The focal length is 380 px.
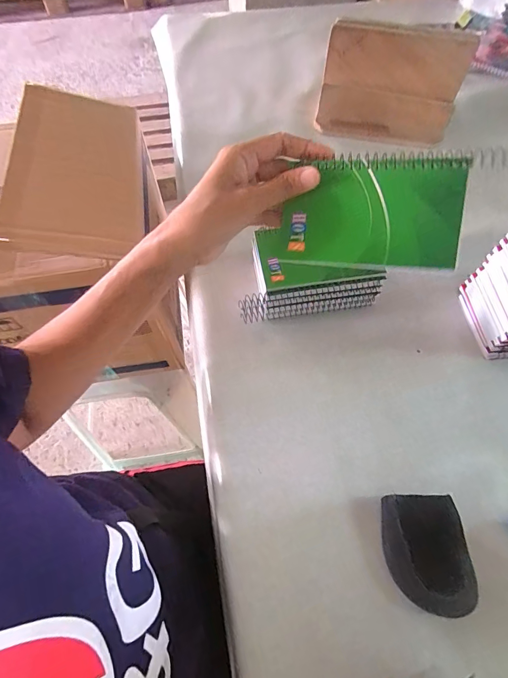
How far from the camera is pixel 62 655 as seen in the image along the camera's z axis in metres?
0.203

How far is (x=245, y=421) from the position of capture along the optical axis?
0.370 metres

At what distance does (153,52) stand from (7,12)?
746 millimetres

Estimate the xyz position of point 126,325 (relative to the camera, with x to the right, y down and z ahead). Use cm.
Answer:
(-10.7, -1.1, 31.6)

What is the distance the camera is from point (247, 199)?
0.928ft

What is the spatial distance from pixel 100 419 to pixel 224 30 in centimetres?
101.9

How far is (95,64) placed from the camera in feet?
6.054

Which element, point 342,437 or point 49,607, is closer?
point 49,607

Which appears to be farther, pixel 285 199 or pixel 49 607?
pixel 285 199

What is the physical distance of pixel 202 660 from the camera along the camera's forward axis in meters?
0.383

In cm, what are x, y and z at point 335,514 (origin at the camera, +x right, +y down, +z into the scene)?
(7.2, 15.6, 33.4)

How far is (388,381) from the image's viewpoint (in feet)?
1.274

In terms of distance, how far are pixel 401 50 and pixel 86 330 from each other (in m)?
0.534

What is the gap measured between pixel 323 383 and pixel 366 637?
210 mm

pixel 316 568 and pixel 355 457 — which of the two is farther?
pixel 355 457

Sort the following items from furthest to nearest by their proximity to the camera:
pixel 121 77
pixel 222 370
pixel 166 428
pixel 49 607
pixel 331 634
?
pixel 121 77 → pixel 166 428 → pixel 222 370 → pixel 331 634 → pixel 49 607

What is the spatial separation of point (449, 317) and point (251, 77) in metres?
0.521

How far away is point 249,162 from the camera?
289mm

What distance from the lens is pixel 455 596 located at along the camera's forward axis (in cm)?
28.7

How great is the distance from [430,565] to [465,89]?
0.702m

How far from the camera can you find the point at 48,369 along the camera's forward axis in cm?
31.6

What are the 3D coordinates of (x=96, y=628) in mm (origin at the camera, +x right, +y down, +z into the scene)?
(-94, 174, 225)

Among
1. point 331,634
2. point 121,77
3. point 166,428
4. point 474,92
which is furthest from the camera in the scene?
point 121,77
